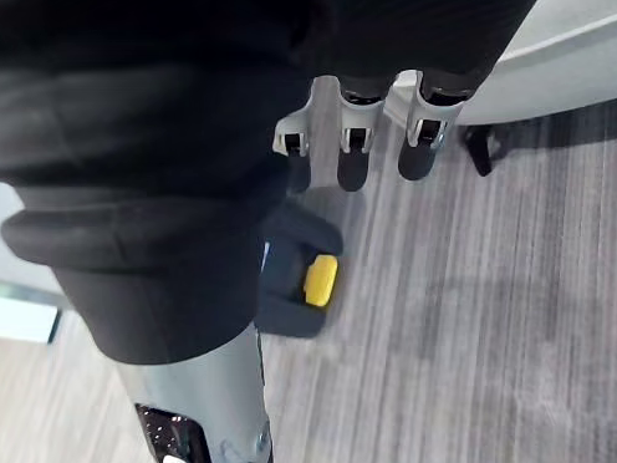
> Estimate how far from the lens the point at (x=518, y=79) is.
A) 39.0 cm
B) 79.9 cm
A
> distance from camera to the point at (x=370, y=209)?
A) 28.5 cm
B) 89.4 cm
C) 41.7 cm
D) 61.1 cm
B
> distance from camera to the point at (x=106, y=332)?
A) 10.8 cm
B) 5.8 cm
B
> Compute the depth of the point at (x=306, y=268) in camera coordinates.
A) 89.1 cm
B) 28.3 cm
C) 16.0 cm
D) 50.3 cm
A
